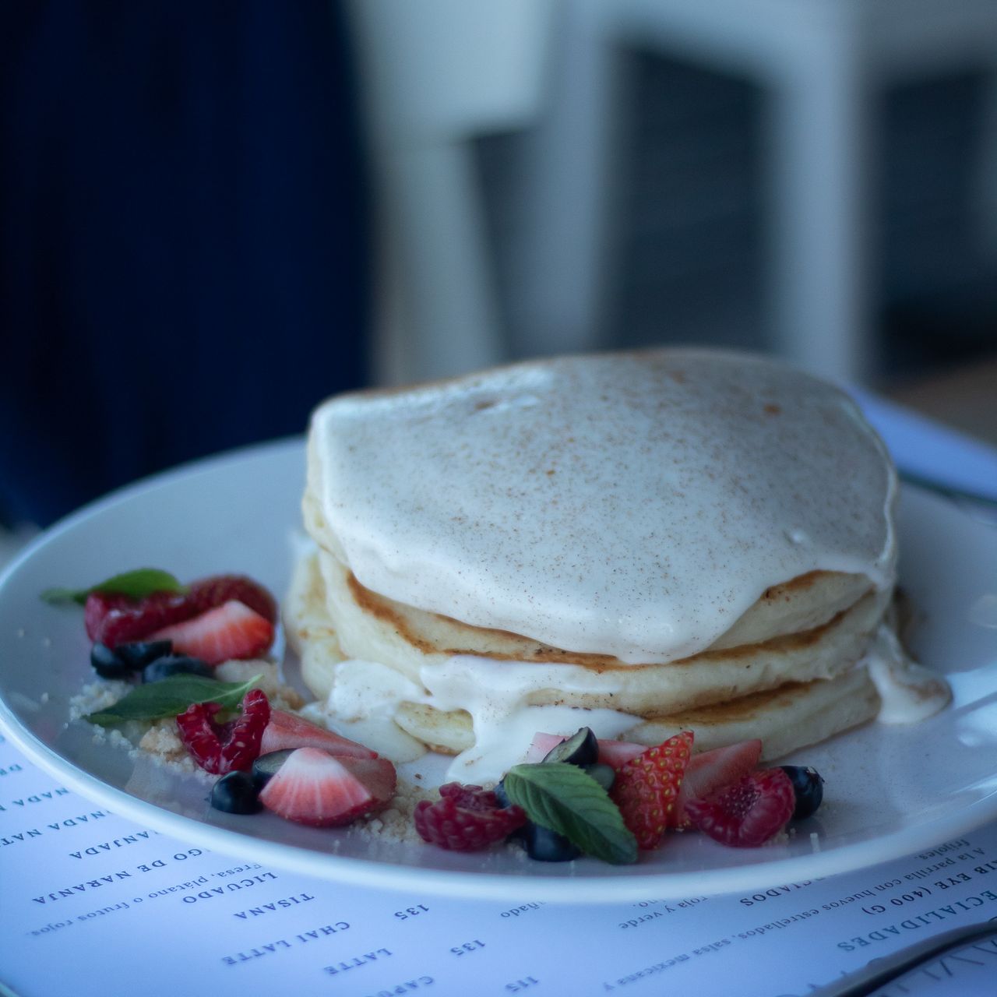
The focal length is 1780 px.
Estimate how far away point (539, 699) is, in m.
0.360
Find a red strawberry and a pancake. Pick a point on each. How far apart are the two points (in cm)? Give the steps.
Red strawberry: pixel (328, 787), depth ≈ 32.6 cm
Pancake: pixel (597, 554), depth ≈ 35.8 cm
Offset in the image plane ≈ 6.6 cm
Depth offset = 35.8 − 32.6 = 3.2 cm
Distance = √(offset in the image plane² + depth offset²) = √(6.6² + 3.2²) = 7.3 cm
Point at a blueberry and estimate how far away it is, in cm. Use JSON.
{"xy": [175, 668], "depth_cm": 37.5}
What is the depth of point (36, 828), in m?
0.350
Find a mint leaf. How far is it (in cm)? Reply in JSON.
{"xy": [173, 699], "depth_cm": 35.9}
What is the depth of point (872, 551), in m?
0.380
